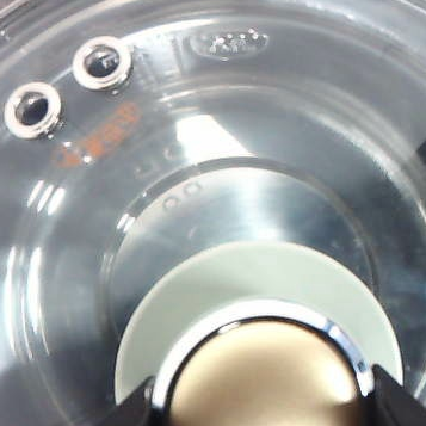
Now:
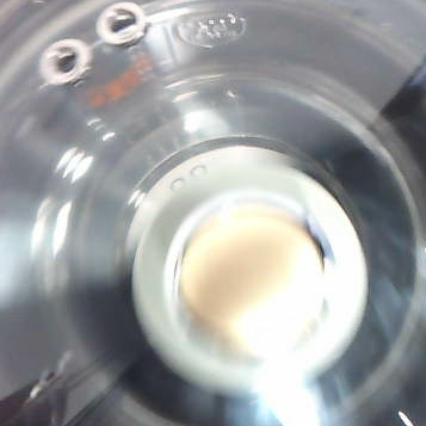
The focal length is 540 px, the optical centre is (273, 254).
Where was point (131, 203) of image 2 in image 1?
[119, 229]
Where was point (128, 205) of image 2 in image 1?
[116, 229]
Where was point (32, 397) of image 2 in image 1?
on the gripper
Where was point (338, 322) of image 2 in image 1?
out of view
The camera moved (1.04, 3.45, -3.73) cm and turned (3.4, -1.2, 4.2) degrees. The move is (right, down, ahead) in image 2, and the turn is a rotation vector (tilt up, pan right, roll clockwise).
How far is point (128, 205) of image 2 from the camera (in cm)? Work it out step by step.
Match in image 1: (116, 229)
Lens distortion: small
Without the rotation = (116, 229) rotated by (-3.4, 1.2, -4.2) degrees = (128, 272)
Parallax in y = 272 - 205 = 67 px
Pixels from centre = 272 - 254 = 18 px
Depth = (focal length × move down - pixels from centre × move ahead) / parallax = (540 × 3.45 - 18 × (-3.73)) / 67 = (1863 - (-67.14)) / 67 = 1930.14 / 67 = 28.8 cm
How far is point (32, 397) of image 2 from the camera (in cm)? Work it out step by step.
Match in image 1: it moves with the camera, so can't triangulate
Depth ≈ 11.0 cm
